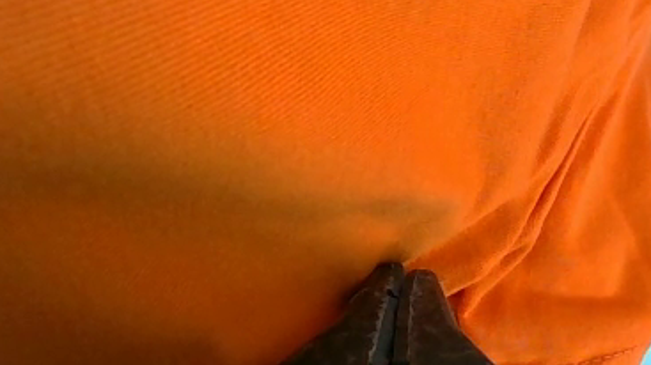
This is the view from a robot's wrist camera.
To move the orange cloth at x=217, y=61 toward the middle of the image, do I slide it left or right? Right
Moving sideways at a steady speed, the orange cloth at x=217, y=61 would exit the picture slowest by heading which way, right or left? Right
